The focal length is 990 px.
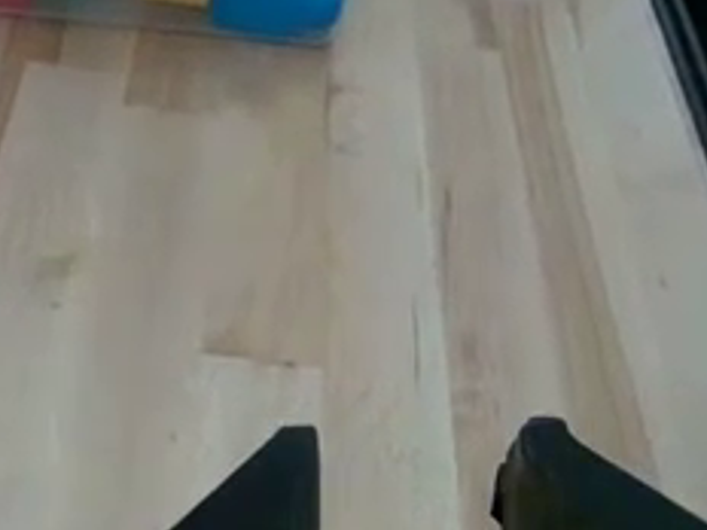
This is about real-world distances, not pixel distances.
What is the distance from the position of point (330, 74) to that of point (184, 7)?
73 mm

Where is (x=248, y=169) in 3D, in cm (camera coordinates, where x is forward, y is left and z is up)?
(41.0, 4.4, 4.0)

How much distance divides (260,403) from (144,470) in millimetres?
47

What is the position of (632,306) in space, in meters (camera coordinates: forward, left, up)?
(0.407, -0.114, -0.017)

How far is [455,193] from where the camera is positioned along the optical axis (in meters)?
0.428

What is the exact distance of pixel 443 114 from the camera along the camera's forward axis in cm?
46.1

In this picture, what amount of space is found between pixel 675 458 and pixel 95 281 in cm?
22.1

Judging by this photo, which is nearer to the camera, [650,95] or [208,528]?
[208,528]

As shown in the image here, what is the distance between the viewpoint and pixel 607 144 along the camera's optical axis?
47.2 cm

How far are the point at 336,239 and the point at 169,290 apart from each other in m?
0.073

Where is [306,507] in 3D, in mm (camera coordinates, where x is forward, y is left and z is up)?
(88, 4, -22)

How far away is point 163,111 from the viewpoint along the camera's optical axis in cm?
42.2

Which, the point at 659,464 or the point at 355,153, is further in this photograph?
the point at 355,153

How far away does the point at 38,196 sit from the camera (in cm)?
37.7

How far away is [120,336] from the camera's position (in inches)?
13.53

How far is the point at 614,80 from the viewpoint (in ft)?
1.668

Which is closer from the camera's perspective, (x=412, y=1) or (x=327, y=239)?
(x=327, y=239)

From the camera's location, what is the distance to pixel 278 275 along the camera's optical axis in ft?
1.236

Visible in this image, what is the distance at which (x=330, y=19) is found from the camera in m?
0.463

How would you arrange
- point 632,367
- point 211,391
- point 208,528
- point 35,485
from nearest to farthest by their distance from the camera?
1. point 208,528
2. point 35,485
3. point 211,391
4. point 632,367

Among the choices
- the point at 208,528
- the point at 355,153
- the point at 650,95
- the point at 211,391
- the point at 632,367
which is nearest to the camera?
the point at 208,528

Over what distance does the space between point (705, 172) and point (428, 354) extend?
0.192 m

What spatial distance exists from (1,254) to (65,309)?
34mm
